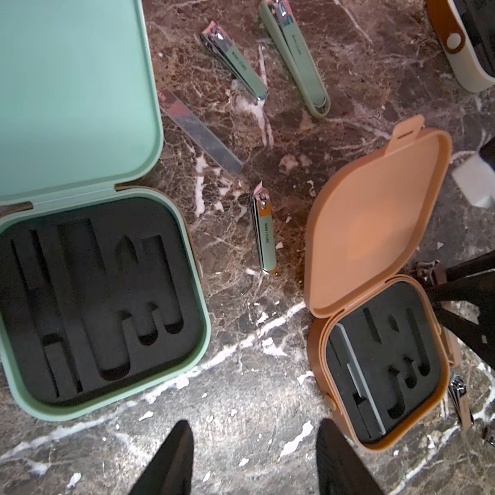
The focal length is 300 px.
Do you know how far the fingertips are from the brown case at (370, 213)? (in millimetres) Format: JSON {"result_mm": 135}
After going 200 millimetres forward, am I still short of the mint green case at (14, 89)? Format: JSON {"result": false}
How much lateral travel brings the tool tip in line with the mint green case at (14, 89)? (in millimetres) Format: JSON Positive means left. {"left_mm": 107}
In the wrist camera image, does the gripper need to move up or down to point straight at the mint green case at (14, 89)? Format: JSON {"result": "up"}
